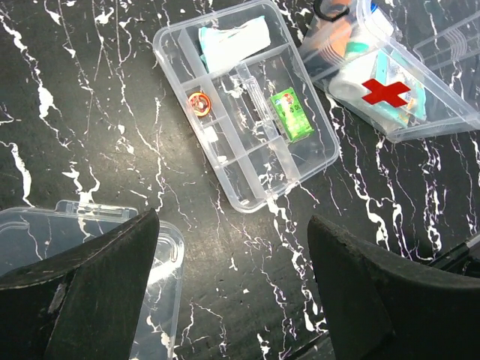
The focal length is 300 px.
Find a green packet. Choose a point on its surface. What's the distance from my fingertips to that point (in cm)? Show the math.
Where the fingertips would meet: at (231, 219), depth ≈ 14.9 cm
Green packet: at (294, 124), depth ≈ 34.6 cm
Ahead = object depth − fingertip depth = 34.6 − 14.9 = 19.7 cm
Right of the fingertips ≈ 7.2 cm
Down from the fingertips ≈ -8.7 cm
Distance = √(ahead² + right² + down²) = √(19.7² + 7.2² + (-8.7)²) = 22.7 cm
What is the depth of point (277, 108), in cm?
34.9
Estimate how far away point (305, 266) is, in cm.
36.1
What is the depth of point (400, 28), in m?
0.444
